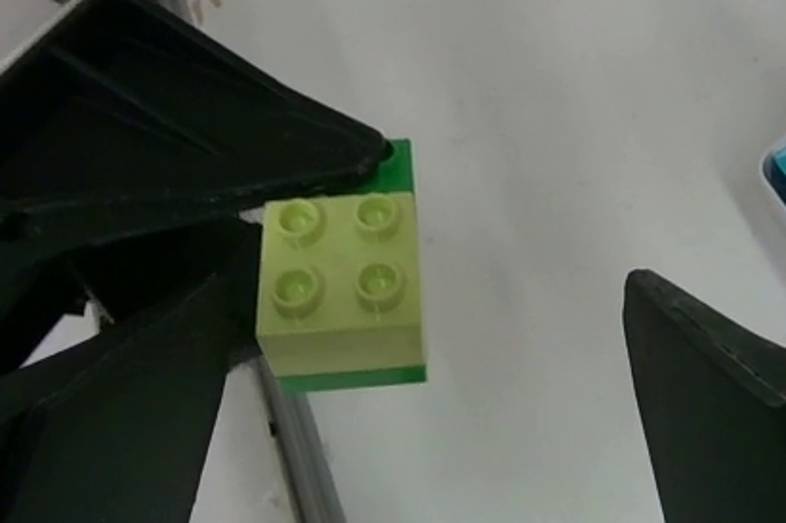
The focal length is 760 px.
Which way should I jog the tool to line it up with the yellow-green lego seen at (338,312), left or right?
left
